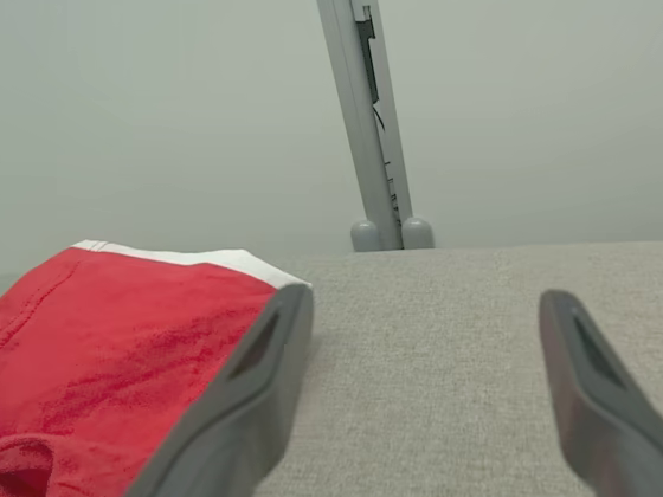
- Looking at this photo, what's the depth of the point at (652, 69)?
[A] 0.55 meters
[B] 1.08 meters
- A
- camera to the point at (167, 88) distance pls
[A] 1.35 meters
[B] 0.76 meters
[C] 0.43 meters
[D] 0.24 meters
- B
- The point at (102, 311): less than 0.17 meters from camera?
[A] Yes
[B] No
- B
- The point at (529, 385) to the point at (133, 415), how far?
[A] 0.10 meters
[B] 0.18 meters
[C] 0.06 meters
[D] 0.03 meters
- B
